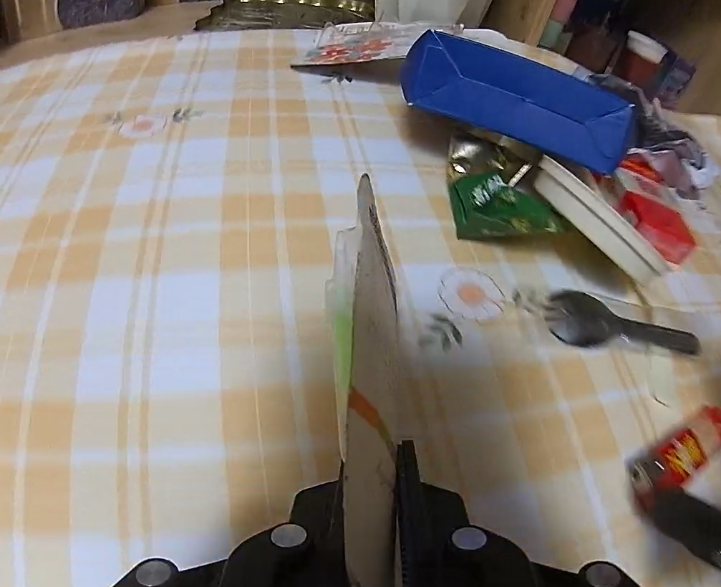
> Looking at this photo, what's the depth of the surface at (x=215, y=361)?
Around 15.2 centimetres.
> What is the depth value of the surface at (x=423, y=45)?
Around 19.9 centimetres.
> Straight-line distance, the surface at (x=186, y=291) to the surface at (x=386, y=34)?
Around 28.0 centimetres.
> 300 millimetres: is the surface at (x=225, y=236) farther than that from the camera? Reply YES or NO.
NO.
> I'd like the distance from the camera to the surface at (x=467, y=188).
Around 21.2 centimetres.
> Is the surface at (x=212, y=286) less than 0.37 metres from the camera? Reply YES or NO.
YES.
